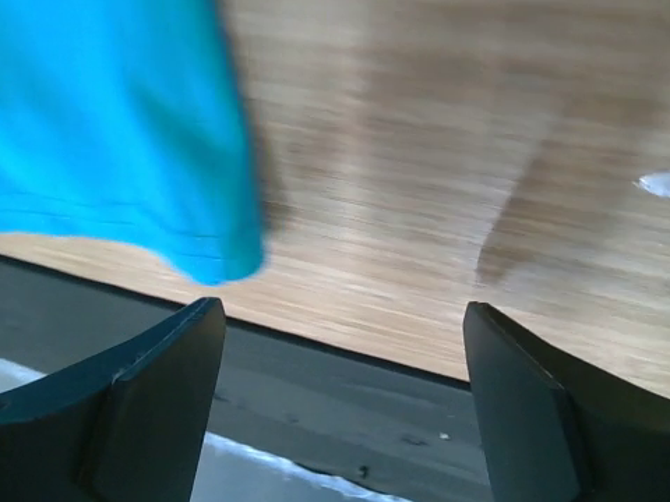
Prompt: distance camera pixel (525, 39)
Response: 101 mm

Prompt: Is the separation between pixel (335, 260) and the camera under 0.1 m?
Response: No

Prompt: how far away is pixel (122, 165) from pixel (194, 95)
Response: 37 mm

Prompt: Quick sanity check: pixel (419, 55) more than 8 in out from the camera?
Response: No

